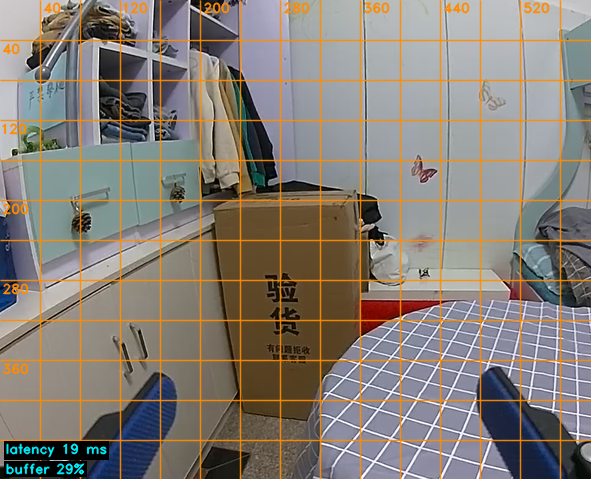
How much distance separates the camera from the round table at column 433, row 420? 1.1 feet
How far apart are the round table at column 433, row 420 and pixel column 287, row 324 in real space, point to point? 3.0 feet
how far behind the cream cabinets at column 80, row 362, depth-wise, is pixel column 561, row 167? 2.7 feet
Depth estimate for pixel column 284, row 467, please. 3.5 feet
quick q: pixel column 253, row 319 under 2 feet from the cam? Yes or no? No
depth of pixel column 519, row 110 4.9 feet
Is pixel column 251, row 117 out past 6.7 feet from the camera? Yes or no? No
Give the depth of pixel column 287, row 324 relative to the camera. 4.0 feet
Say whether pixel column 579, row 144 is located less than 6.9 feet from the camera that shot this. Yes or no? Yes
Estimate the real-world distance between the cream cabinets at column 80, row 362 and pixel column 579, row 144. 7.0 feet
